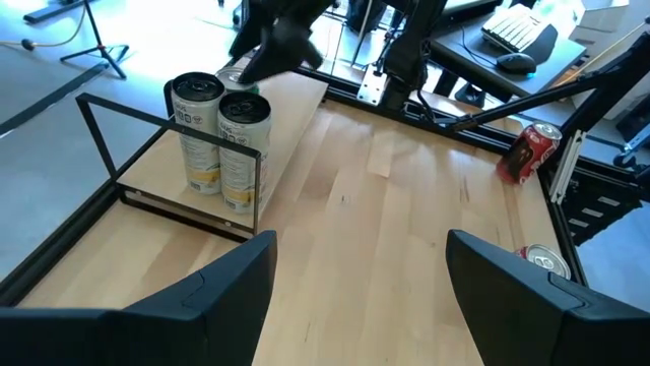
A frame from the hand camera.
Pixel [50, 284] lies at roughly thirty-eight centimetres from the camera.
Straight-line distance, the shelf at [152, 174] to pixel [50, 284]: seventeen centimetres.
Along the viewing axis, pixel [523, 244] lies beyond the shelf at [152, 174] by twelve centimetres.
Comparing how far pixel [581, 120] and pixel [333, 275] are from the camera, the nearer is pixel [333, 275].
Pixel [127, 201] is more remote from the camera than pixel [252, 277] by thirty-eight centimetres.
